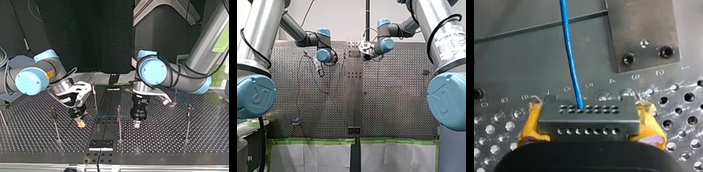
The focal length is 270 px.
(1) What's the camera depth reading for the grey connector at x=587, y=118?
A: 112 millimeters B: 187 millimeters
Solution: A: 112 millimeters
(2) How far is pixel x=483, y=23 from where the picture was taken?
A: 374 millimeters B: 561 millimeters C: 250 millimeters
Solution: C: 250 millimeters
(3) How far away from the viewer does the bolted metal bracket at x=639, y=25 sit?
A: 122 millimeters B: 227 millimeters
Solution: B: 227 millimeters
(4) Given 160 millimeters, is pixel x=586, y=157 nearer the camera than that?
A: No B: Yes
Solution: B: Yes
